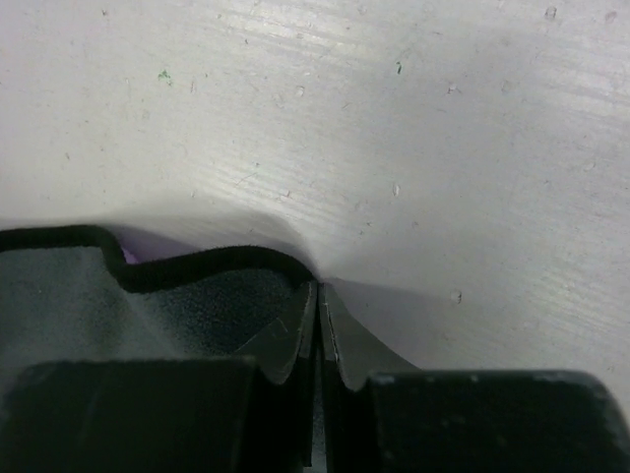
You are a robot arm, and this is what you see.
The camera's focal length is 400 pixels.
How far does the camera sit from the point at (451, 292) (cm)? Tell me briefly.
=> From the viewpoint of this photo, the point at (451, 292) is 13.4 centimeters away.
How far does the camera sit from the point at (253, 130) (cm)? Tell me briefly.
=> From the viewpoint of this photo, the point at (253, 130) is 14.3 centimeters away.
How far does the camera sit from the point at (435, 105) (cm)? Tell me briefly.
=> From the viewpoint of this photo, the point at (435, 105) is 11.9 centimeters away.
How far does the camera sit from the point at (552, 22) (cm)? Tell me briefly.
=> From the viewpoint of this photo, the point at (552, 22) is 10.3 centimeters away.
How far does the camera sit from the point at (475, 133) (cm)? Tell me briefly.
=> From the viewpoint of this photo, the point at (475, 133) is 11.7 centimeters away.
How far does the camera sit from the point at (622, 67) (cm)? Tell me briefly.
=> From the viewpoint of this photo, the point at (622, 67) is 10.1 centimeters away.
